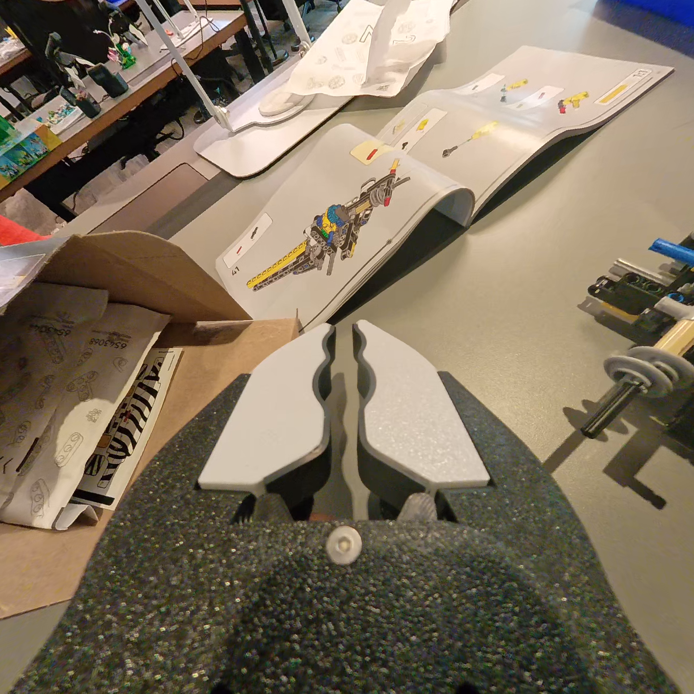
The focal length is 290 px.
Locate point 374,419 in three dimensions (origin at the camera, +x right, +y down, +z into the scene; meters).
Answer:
(0.007, 0.020, 0.079)

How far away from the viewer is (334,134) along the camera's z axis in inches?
8.80

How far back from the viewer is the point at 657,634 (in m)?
0.097

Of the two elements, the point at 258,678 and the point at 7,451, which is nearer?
the point at 258,678

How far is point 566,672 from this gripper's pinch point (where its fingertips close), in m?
0.122

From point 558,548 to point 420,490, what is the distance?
0.025 meters

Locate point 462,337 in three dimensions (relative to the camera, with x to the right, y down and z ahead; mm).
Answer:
(65, -6, 164)

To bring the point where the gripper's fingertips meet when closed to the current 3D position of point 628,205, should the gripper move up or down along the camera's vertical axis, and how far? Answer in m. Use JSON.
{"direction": "up", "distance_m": 0.074}

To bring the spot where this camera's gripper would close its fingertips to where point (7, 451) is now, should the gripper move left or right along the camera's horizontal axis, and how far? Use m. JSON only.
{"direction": "left", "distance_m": 0.190}

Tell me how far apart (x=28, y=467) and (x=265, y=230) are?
0.211 metres

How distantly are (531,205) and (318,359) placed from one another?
18.5 centimetres

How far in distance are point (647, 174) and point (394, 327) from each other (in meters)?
0.179

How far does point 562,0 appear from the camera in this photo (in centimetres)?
29.1

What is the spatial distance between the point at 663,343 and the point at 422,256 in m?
0.128

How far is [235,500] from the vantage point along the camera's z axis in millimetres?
60

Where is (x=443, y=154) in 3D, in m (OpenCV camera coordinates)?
(0.071, -0.140, 0.213)

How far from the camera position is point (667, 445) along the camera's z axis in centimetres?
11.9

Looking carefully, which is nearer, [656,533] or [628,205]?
[656,533]

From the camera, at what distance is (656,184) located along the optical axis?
0.172 metres

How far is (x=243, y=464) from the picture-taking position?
0.220ft

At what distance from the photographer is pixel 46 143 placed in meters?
1.016

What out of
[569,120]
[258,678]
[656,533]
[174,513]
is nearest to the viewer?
[258,678]

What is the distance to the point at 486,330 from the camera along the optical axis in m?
0.162

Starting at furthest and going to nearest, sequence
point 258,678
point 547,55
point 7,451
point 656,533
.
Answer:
point 547,55
point 7,451
point 656,533
point 258,678

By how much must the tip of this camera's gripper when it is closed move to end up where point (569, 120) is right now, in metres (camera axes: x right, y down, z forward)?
(0.159, -0.151, 0.063)

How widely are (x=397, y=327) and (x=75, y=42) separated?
2759 mm
